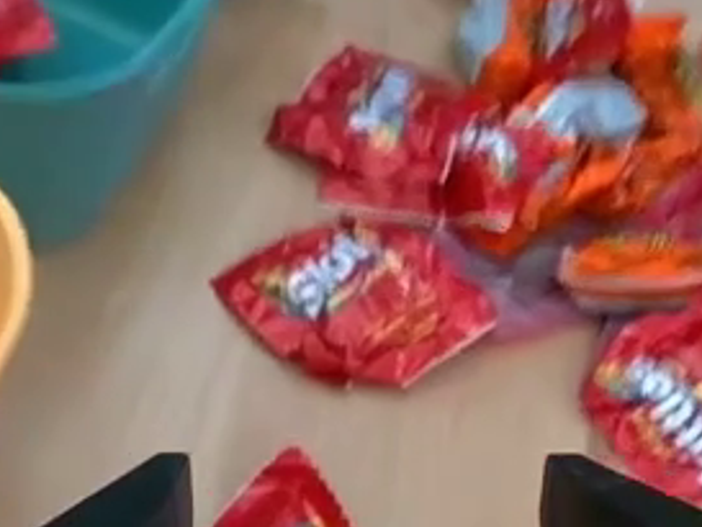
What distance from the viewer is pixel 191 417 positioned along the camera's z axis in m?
0.24

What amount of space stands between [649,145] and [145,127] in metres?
0.21

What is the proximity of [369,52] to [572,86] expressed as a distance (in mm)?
86

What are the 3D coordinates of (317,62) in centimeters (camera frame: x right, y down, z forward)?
(-1.5, -8.3, 35.8)

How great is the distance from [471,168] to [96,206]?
0.444 ft

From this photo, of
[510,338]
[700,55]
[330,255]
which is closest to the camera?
[330,255]

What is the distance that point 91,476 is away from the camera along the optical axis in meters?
0.22

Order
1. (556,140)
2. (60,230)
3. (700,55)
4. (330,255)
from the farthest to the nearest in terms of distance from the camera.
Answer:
(700,55) → (556,140) → (330,255) → (60,230)

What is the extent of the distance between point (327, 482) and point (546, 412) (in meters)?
0.09

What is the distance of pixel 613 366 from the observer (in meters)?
0.29

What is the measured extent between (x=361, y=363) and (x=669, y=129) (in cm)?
20.2

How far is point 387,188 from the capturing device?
31.0 cm

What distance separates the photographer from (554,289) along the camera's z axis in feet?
1.03

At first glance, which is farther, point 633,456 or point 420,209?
point 420,209

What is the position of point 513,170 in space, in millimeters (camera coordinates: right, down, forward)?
(59, -33, 317)

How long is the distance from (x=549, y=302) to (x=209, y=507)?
0.15 metres

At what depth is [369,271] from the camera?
0.27m

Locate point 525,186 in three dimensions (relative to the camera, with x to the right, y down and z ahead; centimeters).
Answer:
(6.4, -2.7, 31.5)

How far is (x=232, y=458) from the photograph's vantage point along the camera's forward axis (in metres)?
0.24

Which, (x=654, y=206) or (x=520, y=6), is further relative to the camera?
(x=520, y=6)

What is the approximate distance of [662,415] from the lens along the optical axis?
0.918 feet

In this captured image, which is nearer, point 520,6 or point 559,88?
point 559,88

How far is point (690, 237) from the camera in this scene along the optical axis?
34.7 centimetres
